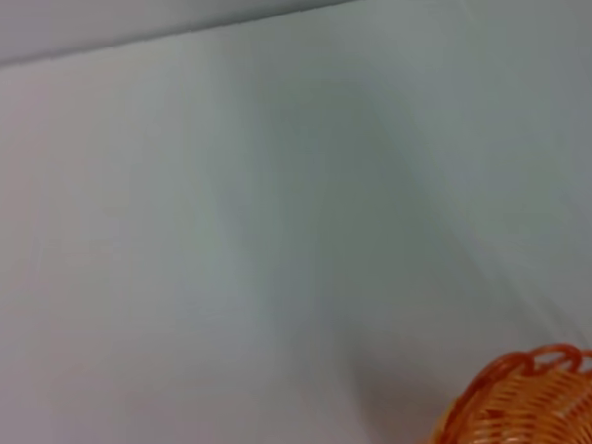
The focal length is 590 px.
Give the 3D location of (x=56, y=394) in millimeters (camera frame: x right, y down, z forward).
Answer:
(-106, 76, 265)

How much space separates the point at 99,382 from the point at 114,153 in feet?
0.39

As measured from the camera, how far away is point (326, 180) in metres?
0.35

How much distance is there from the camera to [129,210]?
30.7 cm

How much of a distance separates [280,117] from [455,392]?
0.19 m

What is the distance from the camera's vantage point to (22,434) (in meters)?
0.26

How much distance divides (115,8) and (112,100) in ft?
0.17

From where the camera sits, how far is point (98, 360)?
10.85 inches

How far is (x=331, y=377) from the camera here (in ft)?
1.01

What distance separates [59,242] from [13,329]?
0.148 feet

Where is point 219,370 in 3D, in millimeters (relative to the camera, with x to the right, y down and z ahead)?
(-37, 73, 292)

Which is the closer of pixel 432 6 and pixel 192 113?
pixel 192 113

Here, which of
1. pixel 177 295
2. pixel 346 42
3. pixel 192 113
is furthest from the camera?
pixel 346 42

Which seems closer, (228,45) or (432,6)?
(228,45)

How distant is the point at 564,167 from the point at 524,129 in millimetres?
38

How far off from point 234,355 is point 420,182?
162 millimetres

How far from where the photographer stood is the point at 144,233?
0.30 metres

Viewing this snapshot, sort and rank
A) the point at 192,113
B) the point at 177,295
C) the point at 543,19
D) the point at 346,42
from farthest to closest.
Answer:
the point at 543,19
the point at 346,42
the point at 192,113
the point at 177,295

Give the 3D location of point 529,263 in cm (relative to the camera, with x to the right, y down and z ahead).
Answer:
(14.7, 2.6, 37.8)

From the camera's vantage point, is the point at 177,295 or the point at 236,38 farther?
the point at 236,38

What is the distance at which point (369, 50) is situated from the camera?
1.320 ft

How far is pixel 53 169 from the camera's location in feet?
0.99

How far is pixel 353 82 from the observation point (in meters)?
0.39
